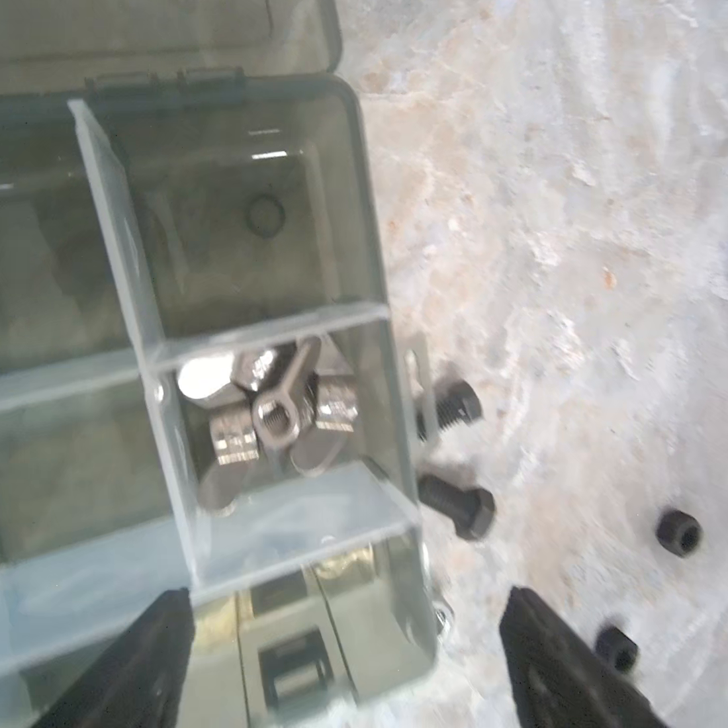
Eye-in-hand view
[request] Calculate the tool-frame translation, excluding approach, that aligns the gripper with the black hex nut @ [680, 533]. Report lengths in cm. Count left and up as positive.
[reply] -19.3, -11.2
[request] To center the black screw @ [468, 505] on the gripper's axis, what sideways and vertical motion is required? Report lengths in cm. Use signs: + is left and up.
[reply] -5.7, -6.3
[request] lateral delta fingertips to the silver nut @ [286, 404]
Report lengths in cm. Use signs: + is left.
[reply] 2.1
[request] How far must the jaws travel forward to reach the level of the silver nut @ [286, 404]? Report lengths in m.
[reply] 0.081
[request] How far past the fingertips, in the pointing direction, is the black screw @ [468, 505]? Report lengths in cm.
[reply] 9.2
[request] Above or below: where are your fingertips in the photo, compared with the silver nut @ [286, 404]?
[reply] below
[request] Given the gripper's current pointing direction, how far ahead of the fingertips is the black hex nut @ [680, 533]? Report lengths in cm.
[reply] 12.1
